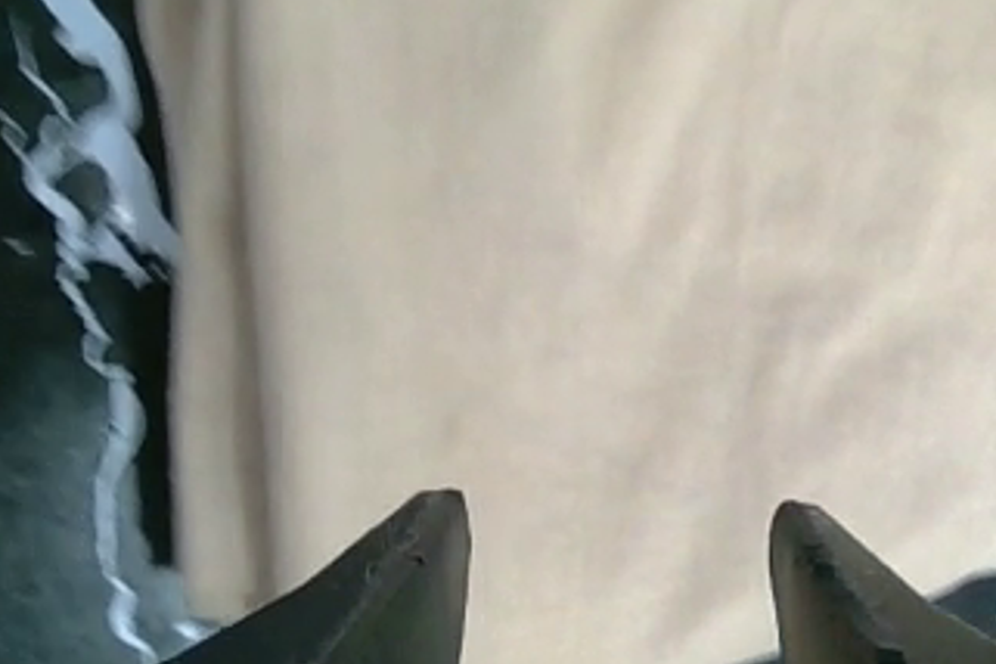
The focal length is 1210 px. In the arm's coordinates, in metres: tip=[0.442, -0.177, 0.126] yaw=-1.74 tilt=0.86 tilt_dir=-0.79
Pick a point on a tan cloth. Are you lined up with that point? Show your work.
Tan cloth: pixel (625, 1)
Going straight down, the gripper lands at: (342, 396)
Offset right in the picture ≈ 0.059 m
Offset up in the picture ≈ 0.074 m
Picture right, in the arm's axes = (cos(yaw), sin(yaw)) = (cos(-1.74), sin(-1.74)) = (-0.168, -0.986)
Picture up, in the arm's axes = (-sin(yaw), cos(yaw)) = (0.986, -0.168)
Move = offset right × picture right + offset up × picture up = 0.059 × (-0.168, -0.986) + 0.074 × (0.986, -0.168) = (0.063, -0.071) m
Goal = tip + move = (0.442, -0.177) + (0.063, -0.071) = (0.505, -0.248) m
Distance to move = √(0.063² + (-0.071)²) = 0.095 m
Lined up (within 0.02 m)? 0.095 ≥ 0.02, so no
